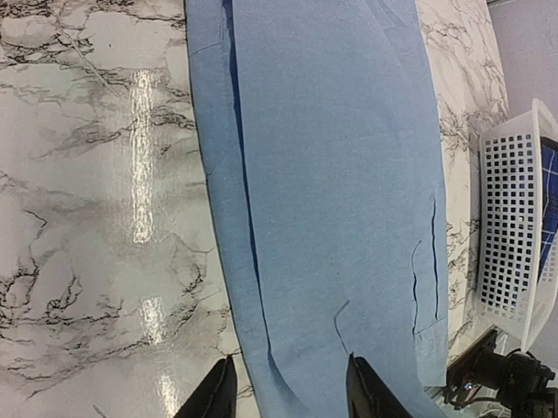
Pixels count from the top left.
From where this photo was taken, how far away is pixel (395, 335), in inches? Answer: Roughly 10.8 in from the viewpoint.
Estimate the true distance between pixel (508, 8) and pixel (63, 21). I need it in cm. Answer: That's roughly 82.5 cm.
